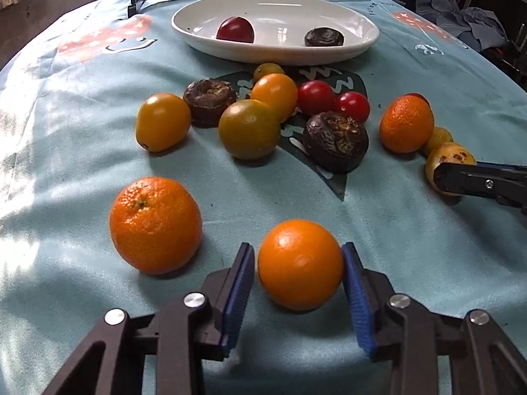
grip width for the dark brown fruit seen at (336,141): 1.6 inches
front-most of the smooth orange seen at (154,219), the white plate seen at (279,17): the smooth orange
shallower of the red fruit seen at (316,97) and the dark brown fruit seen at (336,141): the dark brown fruit
